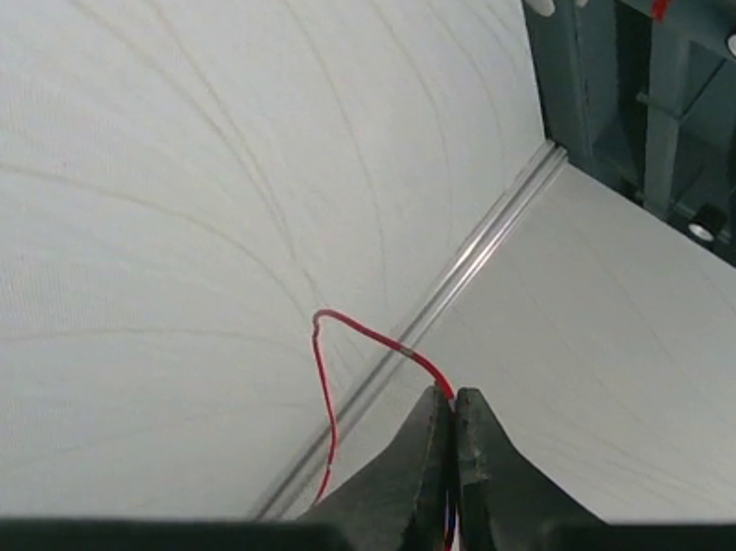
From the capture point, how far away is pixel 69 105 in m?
0.400

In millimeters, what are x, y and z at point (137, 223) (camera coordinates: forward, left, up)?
(483, 146, 32)

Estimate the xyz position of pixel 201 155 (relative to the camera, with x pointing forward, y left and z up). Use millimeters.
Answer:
(488, 106, 77)

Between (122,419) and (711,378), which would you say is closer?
(122,419)

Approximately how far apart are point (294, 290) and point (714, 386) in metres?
0.501

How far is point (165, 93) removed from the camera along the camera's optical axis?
1.436 ft

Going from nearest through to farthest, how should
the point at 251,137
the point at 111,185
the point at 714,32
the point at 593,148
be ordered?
the point at 111,185
the point at 251,137
the point at 714,32
the point at 593,148

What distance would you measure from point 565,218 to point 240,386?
47.3 cm

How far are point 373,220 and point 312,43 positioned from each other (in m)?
0.235

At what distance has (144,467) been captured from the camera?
66.6cm

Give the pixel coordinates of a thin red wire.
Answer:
[323, 375]

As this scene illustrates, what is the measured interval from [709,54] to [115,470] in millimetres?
3592

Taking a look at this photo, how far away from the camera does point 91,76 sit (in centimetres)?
39.9

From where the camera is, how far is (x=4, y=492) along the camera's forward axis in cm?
54.3

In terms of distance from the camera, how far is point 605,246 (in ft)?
2.935

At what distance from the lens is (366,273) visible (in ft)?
2.493

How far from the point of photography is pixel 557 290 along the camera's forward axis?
90.0cm

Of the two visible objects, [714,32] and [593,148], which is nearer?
[714,32]
